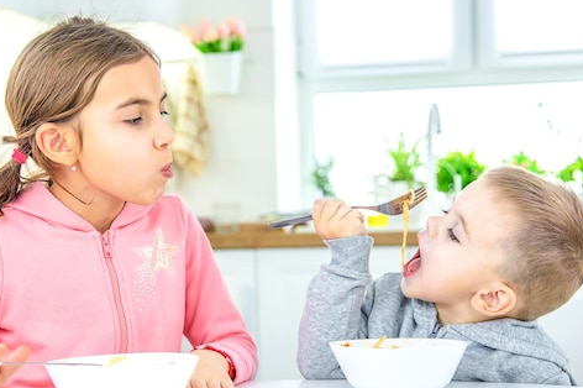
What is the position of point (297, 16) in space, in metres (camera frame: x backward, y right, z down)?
(-3.82, 0.02, -0.69)

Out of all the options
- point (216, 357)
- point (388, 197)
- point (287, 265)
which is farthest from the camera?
point (388, 197)

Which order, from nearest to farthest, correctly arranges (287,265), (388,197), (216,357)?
(216,357), (287,265), (388,197)

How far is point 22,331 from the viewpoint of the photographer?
4.33ft

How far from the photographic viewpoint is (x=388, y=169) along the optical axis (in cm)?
361

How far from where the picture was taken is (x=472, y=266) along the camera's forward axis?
1312mm

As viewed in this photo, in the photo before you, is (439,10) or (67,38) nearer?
(67,38)

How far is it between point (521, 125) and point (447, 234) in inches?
93.0

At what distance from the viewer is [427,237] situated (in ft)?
4.53

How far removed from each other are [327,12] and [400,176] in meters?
0.75

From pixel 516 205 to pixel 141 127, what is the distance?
0.53m

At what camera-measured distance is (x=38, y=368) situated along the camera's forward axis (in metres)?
1.32

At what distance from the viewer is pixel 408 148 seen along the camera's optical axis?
143 inches

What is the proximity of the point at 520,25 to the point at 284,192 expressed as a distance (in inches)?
42.0

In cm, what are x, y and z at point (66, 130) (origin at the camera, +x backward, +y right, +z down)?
(-139, -32, -9)

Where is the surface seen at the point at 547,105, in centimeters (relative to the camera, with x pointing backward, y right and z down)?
(-359, 94, -32)

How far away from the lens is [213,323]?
1472 mm

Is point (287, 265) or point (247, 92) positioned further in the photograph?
point (247, 92)

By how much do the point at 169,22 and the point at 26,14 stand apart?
2.02 ft

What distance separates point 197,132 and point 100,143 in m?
2.09

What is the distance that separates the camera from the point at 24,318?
1.32m

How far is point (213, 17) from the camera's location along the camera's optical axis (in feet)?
11.8

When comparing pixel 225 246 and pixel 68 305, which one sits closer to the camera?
pixel 68 305
